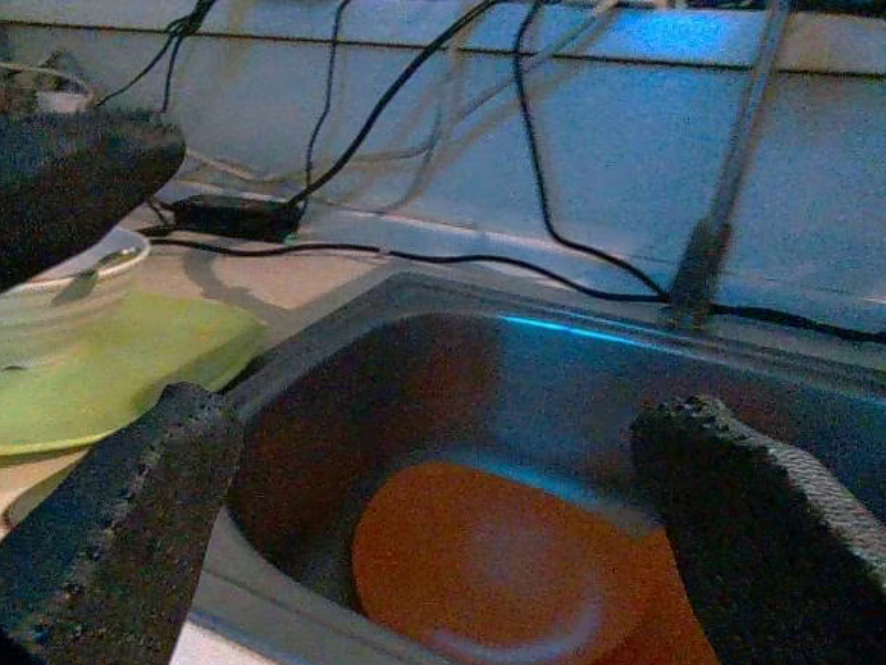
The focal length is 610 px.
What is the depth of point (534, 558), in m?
0.456
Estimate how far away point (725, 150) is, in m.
0.477
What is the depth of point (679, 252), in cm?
52.7
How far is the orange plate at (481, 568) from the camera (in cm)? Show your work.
Physical size ≈ 20.8 cm
Edge pixels: (362, 518), (629, 630)
Size in the image = √((629 - 362)² + (630 - 518)²) = 290 px
Depth = focal length · physical size / size in the image = 610 · 20.8 / 290 = 43.8 cm
